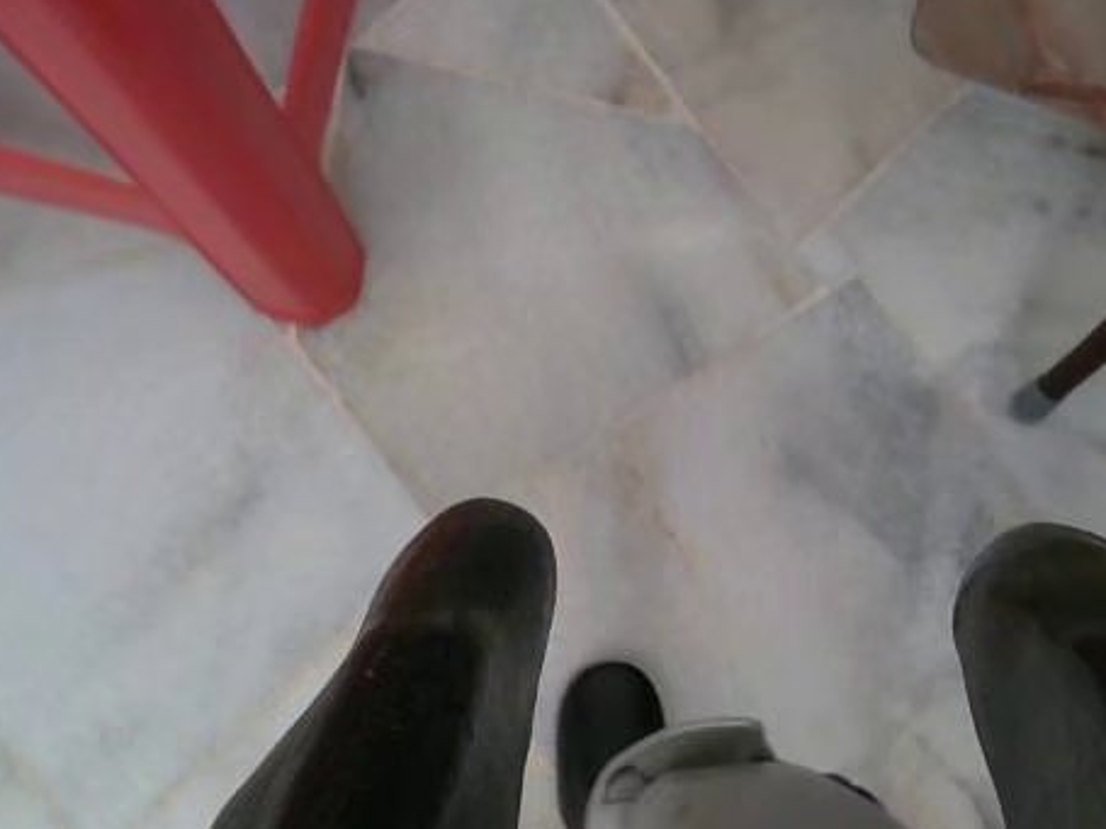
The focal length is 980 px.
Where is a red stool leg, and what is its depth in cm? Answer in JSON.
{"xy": [125, 32], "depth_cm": 39.1}
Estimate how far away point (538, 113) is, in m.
0.674
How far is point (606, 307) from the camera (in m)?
0.660
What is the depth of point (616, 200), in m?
0.670
